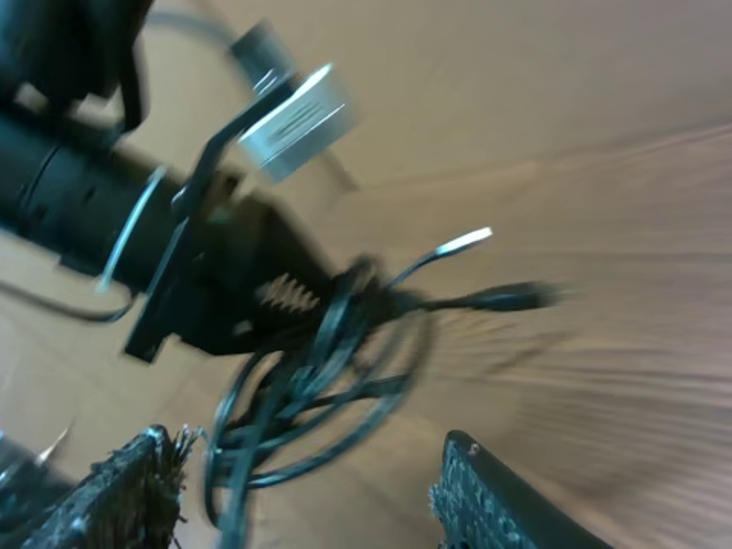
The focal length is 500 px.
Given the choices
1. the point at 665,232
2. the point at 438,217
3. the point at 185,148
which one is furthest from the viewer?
the point at 185,148

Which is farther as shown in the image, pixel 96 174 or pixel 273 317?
pixel 273 317

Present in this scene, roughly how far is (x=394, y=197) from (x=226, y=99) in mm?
380

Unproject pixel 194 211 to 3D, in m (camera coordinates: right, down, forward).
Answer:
(-0.066, -0.024, 0.185)

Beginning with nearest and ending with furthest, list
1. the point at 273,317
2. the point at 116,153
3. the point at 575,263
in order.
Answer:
the point at 116,153 < the point at 273,317 < the point at 575,263

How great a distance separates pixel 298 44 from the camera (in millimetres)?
780

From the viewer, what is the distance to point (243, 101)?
946 millimetres

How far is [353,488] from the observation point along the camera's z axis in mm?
459

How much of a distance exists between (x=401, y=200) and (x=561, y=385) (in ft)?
1.643

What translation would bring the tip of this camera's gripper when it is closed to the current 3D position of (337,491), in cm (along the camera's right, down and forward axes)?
(-1.8, 17.1, 37.2)

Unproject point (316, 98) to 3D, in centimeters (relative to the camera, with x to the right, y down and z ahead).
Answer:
(-1.8, -6.4, 17.9)

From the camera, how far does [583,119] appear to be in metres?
0.576

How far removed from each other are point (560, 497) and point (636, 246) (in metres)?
0.231

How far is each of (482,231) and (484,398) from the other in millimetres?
229

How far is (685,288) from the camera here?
0.393 meters

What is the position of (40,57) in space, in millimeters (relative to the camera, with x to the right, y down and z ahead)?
(-114, -76, 161)

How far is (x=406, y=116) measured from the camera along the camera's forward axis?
0.753m

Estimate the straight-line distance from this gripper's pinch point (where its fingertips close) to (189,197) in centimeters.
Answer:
13.0

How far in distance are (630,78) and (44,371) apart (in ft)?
3.007

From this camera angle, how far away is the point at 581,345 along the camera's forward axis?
0.415 m

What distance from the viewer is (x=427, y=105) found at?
0.709 m

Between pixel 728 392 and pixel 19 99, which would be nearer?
pixel 19 99

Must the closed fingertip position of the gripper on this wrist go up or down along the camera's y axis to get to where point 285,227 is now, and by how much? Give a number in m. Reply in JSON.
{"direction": "up", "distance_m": 0.055}

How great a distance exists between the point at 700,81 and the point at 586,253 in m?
0.182

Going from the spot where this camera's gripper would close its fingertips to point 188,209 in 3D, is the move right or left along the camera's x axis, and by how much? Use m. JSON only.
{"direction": "left", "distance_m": 0.060}

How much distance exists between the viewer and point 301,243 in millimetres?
222
